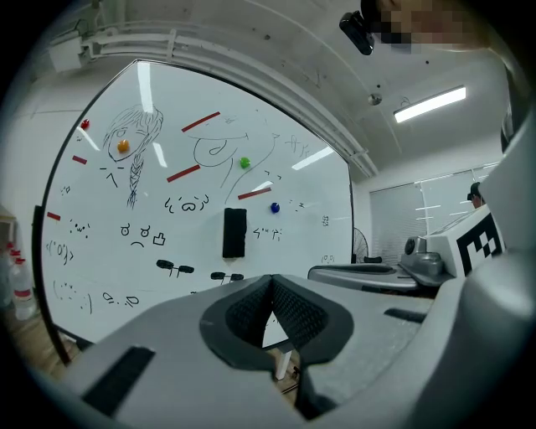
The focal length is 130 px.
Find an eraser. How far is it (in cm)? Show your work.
Position in the image: (234, 233)
Endpoints: (233, 257), (235, 209)
Apparent size = sqrt((235 - 233)**2 + (257 - 209)**2) = 48 px
Physical size ~ 10.8 cm
Depth = focal length * physical size / apparent size = 130 * 10.8 / 48 = 29.2 cm
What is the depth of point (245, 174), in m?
0.332
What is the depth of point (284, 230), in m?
0.378
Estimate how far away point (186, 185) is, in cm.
25.1
